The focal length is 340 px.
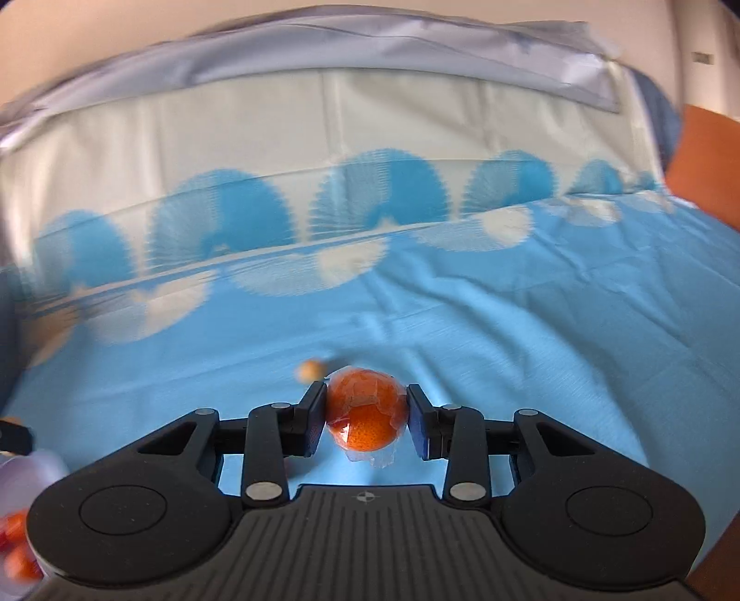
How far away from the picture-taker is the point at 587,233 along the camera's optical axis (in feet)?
1.829

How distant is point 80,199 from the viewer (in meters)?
0.442

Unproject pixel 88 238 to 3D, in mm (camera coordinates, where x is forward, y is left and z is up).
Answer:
(469, 511, 131)

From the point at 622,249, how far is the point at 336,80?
596mm

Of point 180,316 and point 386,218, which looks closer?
point 180,316

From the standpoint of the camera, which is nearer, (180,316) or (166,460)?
(166,460)

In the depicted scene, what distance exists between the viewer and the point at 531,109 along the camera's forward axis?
2.003 ft

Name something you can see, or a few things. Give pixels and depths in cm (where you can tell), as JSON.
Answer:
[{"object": "bowl", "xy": [42, 467]}, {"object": "loose tan fruit", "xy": [310, 370], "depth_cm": 34.0}, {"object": "orange", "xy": [366, 416], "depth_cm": 12.1}]

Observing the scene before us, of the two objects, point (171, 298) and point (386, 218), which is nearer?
point (171, 298)

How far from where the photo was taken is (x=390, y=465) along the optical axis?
25.3cm

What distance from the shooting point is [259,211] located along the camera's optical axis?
56.1 cm

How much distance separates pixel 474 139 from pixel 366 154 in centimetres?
22.6

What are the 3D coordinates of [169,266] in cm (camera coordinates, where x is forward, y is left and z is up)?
(54.3, 35.5, 7.8)

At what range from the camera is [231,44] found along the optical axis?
0.424 metres

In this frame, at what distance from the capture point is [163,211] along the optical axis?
0.508 meters

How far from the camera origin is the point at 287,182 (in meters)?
0.557

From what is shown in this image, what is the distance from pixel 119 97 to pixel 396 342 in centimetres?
61.4

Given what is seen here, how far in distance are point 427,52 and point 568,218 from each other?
1.416 feet
